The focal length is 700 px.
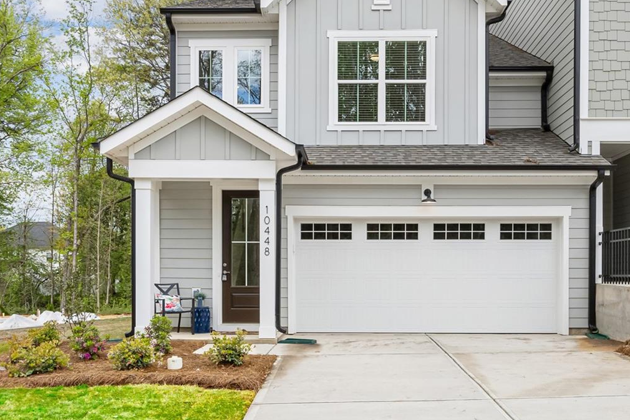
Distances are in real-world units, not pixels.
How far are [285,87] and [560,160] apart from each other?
5318 mm

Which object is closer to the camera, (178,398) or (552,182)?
(178,398)

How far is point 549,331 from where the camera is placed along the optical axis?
12183mm

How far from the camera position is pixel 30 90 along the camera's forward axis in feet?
93.3

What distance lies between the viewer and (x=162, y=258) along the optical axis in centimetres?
1302

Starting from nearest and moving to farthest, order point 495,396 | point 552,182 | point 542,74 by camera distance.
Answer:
point 495,396
point 552,182
point 542,74

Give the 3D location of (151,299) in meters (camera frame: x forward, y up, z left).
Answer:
(11.37, -1.40, 2.55)

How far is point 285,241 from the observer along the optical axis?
12.5m

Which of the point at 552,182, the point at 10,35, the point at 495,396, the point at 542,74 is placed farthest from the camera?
the point at 10,35

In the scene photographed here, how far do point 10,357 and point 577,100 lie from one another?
392 inches

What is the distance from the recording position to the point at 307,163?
1182cm

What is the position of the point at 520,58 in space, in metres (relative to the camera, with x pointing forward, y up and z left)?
(14.59, 3.27, -4.44)

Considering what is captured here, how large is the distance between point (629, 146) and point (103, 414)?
36.3 feet

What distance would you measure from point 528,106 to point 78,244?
17729 mm

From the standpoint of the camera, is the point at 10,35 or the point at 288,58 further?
the point at 10,35

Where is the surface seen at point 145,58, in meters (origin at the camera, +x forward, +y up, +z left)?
(26.70, 5.67, 6.26)

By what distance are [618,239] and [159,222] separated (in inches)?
320

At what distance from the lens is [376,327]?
12.4 m

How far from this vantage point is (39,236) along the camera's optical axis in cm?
3504

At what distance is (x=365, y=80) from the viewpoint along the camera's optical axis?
43.8 feet

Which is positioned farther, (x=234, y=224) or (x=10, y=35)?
(x=10, y=35)

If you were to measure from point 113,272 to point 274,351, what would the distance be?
20597 mm

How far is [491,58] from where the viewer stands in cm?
1441
